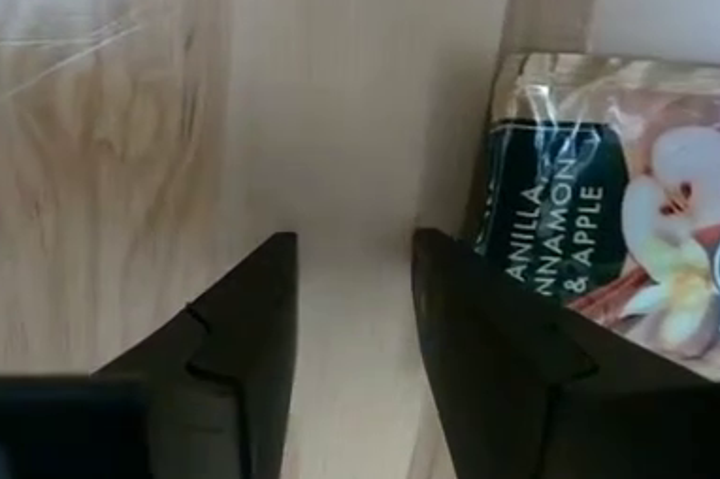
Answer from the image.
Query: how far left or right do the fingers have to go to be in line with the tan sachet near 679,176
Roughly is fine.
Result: right 6cm
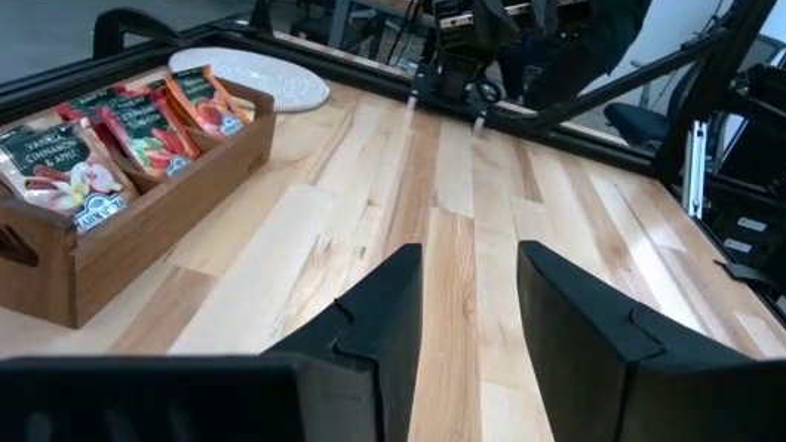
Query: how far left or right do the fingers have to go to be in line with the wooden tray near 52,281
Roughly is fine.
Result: left 20cm
